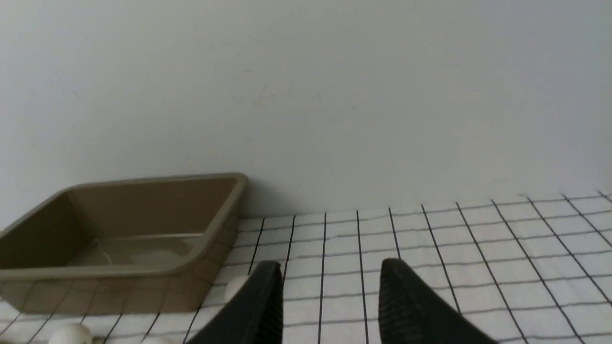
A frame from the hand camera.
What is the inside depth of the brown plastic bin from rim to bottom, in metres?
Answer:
~0.09 metres
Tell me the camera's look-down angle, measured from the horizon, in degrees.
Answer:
~25°
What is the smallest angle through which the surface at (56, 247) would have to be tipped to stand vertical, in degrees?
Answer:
~8°
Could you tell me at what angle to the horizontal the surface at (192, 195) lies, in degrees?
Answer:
~86°
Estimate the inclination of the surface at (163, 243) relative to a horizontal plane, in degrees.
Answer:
~1°
